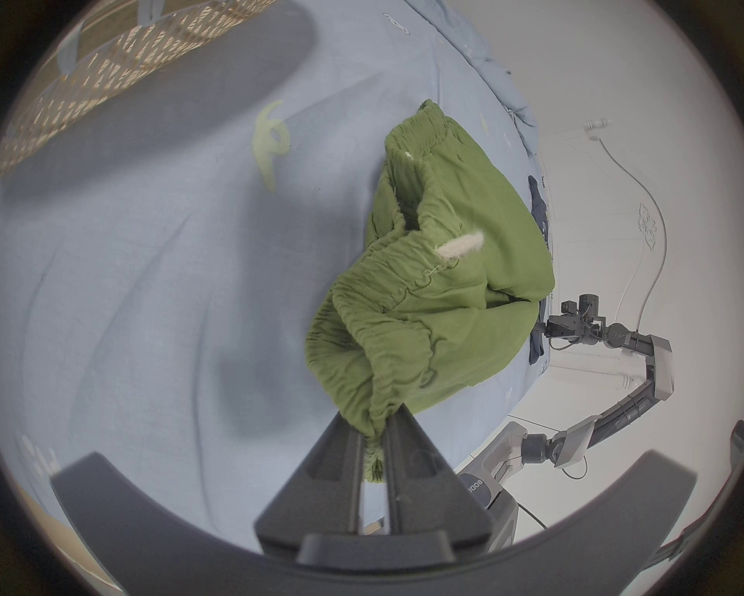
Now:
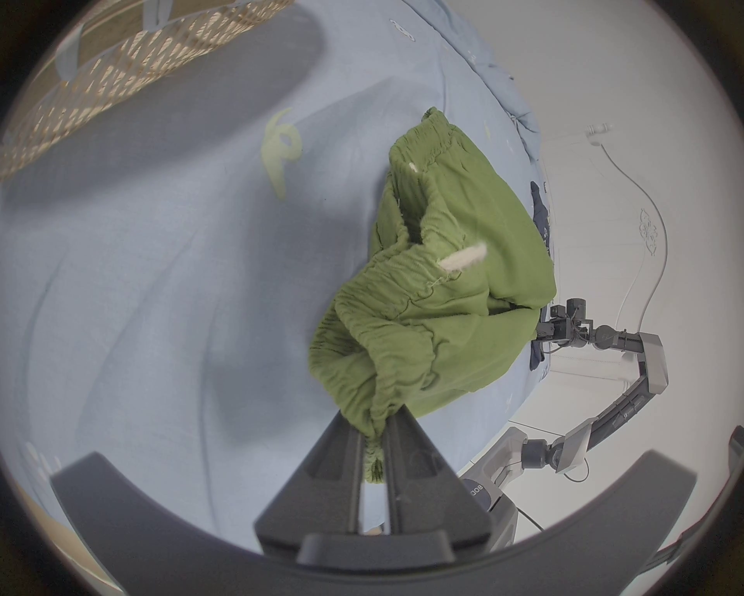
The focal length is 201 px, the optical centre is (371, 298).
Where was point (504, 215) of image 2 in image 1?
[501, 205]
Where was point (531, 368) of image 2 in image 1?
[531, 362]
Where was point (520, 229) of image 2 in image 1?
[517, 220]
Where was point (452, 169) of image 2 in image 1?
[448, 160]
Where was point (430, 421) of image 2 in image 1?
[429, 416]
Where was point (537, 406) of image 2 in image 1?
[537, 400]
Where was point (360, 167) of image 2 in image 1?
[355, 157]
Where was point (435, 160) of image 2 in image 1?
[430, 151]
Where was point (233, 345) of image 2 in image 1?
[227, 334]
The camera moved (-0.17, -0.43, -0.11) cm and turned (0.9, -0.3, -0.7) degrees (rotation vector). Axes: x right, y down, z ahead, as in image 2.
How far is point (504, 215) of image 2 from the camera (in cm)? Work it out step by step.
Same point in image 1: (501, 205)
Lens distortion: too large to triangulate
Depth by eye ≈ 15.8 cm
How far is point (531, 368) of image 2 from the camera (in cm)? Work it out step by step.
Same point in image 1: (531, 362)
Lens distortion: too large to triangulate
Depth by eye ≈ 46.5 cm
